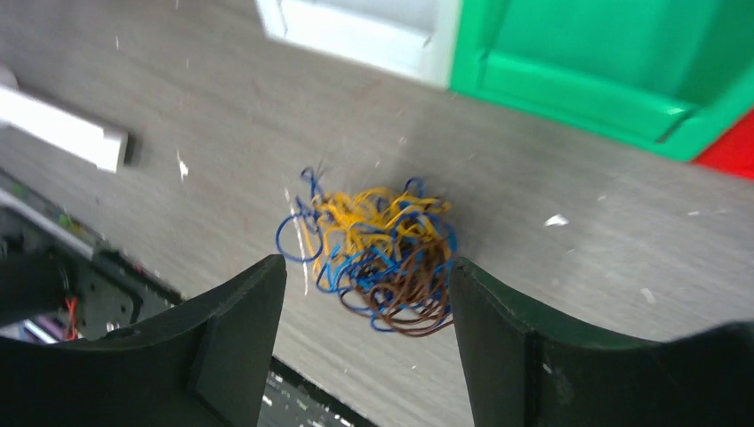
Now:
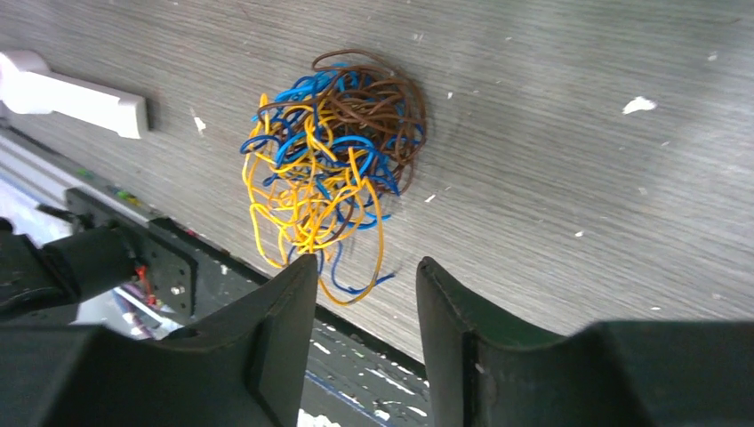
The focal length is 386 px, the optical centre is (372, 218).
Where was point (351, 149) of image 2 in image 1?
moved
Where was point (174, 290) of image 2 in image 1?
[109, 326]
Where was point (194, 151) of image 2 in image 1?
[169, 192]
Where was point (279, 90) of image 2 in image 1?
[275, 156]
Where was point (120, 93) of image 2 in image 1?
[103, 125]
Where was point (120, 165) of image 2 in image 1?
[75, 192]
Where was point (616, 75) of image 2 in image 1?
[543, 196]
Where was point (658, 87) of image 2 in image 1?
[569, 210]
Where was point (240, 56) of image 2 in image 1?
[241, 120]
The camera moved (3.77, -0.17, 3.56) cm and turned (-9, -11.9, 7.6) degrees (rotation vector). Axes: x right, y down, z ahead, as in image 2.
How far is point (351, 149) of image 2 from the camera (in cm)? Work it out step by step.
In image 1: it moved, so can't triangulate
Estimated depth ~ 17.7 cm
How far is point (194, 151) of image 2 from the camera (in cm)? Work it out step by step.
In image 1: (169, 192)
Lens distortion: small
Corrected for the turn = (169, 192) rotated by (9, 11.9, -7.6) degrees = (255, 155)
Shift in x = 255 - 194 = 61 px
Pixels from centre = 255 - 372 = -117 px
Depth = (focal length * move right - pixels from centre * move ahead) / shift = (386 * 3.77 - (-117) * 3.56) / 61 = (1455.22 - (-416.52)) / 61 = 1871.74 / 61 = 30.7 cm
